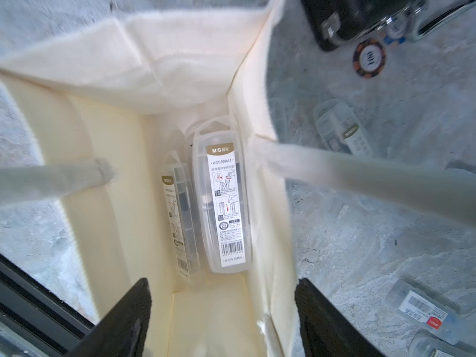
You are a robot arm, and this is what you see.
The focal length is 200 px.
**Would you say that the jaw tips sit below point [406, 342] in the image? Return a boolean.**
false

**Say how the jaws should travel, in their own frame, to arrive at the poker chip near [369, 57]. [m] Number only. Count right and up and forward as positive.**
0.181, 0.100, 0.215

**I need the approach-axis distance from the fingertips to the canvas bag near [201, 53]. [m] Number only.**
0.052

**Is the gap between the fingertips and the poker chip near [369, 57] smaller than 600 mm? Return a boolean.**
true

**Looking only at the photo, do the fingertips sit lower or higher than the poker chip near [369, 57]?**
lower

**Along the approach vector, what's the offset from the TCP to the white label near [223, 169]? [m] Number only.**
0.100

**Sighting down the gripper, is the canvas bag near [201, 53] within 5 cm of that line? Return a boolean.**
false

